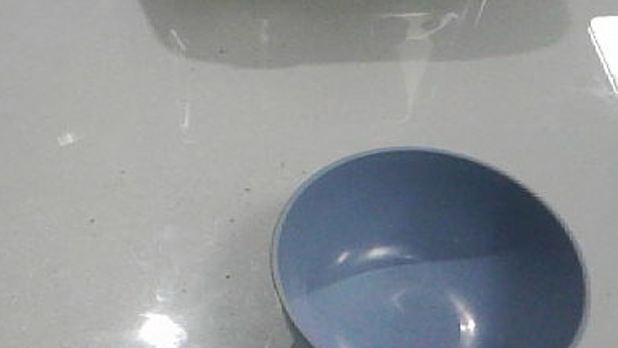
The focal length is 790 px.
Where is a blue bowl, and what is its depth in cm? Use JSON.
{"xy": [430, 276], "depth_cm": 39.6}
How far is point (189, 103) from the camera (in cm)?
47.7
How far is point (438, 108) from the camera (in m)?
0.48
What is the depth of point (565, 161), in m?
0.45
